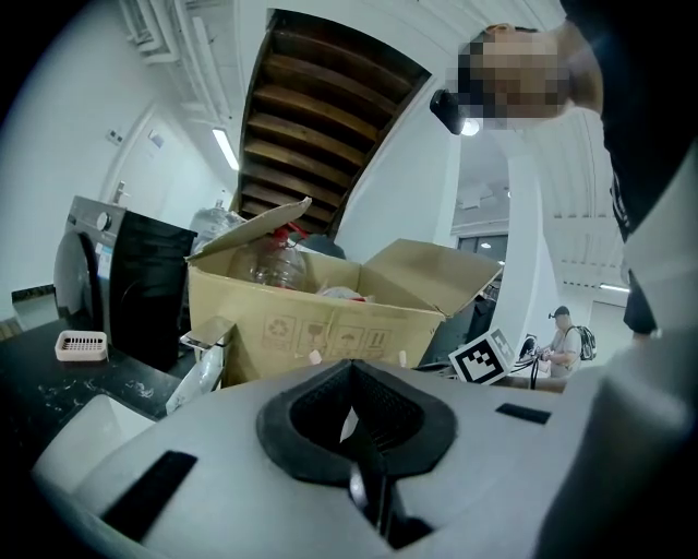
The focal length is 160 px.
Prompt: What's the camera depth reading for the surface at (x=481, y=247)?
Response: 18.3 feet.

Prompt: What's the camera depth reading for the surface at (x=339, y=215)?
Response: 6.9 feet.

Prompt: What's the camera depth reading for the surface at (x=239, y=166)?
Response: 4.5 feet.

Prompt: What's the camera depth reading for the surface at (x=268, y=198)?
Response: 5.8 feet.

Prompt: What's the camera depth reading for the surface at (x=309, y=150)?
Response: 4.4 feet.

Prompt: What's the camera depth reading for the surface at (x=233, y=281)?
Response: 0.8 feet.

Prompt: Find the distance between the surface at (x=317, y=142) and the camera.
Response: 4.1 feet.

